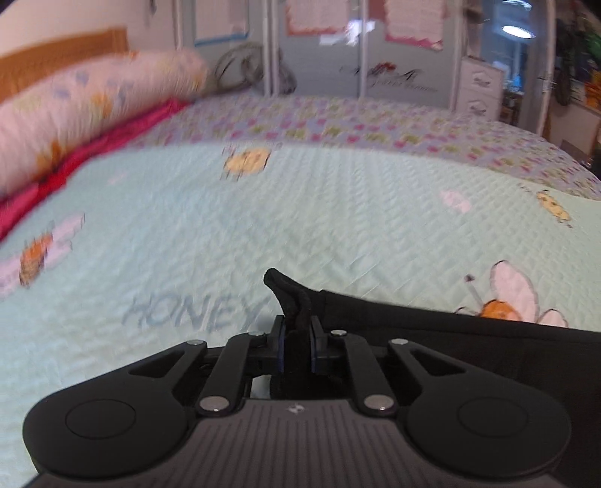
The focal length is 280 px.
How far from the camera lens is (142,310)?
0.221 m

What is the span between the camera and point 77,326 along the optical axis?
0.656ft

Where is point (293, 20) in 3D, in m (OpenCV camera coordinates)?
(-0.017, -1.587, 1.375)

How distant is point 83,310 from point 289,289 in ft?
0.714

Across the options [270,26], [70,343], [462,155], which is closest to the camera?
[70,343]

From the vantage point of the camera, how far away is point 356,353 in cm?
8.5

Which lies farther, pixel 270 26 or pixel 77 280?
pixel 270 26

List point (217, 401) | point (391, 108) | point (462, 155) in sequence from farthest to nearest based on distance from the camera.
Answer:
point (391, 108) → point (462, 155) → point (217, 401)

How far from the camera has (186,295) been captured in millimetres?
235

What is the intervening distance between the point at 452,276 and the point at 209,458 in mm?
263

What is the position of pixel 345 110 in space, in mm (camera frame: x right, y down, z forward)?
(155, -456, 779)

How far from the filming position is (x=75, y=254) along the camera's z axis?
0.276 meters

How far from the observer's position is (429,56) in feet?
4.444

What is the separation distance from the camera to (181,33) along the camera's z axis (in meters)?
1.435

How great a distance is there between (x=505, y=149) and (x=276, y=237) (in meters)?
0.774

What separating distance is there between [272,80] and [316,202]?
1.776 meters

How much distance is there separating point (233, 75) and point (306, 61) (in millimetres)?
529

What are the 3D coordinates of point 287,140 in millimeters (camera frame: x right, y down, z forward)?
(-17, -244, 554)

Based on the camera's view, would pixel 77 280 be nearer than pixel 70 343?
No

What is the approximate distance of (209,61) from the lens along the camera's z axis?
1.596 meters

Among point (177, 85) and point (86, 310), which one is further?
point (177, 85)

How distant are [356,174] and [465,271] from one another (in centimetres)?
22.9

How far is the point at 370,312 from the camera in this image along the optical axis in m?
0.193
